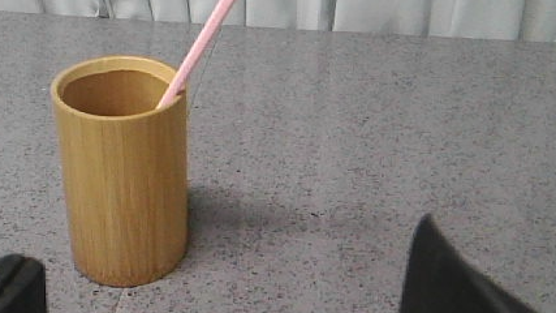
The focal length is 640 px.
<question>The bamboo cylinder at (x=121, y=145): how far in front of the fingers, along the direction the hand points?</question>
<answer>9.4 inches</answer>
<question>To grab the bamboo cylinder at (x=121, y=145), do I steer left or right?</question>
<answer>Left</answer>
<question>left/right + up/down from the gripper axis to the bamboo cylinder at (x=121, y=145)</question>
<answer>Left: 2.1 inches / down: 2.8 inches</answer>
